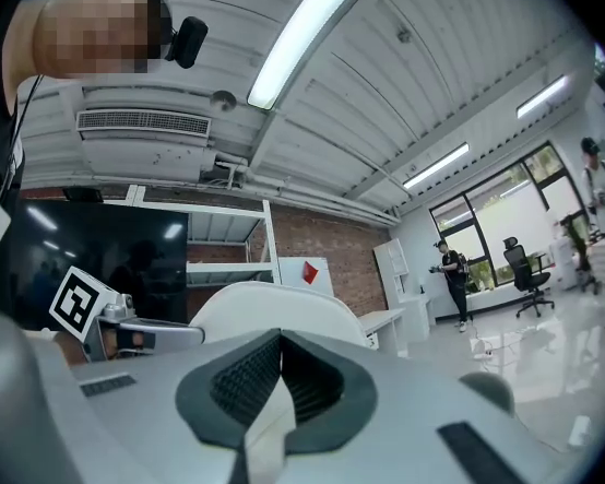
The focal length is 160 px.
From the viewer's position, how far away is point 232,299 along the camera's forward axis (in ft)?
0.69

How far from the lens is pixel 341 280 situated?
247.5 cm

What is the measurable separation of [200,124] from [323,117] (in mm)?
1260

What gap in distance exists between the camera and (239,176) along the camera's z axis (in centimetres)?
179.1

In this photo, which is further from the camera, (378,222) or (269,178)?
(378,222)

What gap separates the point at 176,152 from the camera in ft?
3.85

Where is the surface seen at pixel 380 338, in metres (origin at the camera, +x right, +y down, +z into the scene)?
(1.133, 1.336, 2.042)

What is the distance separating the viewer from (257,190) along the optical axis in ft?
6.13

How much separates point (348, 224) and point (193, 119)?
2.89 meters

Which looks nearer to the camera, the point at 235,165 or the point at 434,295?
the point at 235,165

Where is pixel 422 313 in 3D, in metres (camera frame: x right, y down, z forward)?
(2.138, 1.208, 2.475)

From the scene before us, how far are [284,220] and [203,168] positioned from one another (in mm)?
1213

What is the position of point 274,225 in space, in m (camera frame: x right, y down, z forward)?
(-0.366, -0.218, 2.156)

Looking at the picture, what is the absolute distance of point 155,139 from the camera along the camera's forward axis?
102.0 centimetres

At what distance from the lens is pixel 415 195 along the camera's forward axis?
364.2cm

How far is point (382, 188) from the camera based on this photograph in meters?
3.17

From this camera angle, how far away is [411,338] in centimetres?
246.8

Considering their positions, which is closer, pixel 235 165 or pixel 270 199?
pixel 235 165

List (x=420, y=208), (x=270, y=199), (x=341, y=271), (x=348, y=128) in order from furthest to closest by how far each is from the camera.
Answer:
1. (x=420, y=208)
2. (x=341, y=271)
3. (x=270, y=199)
4. (x=348, y=128)

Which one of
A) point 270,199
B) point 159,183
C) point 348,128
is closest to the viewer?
point 159,183

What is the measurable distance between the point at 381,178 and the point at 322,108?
1.52 metres

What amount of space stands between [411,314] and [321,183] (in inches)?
110.05

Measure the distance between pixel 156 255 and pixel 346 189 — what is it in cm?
301.1
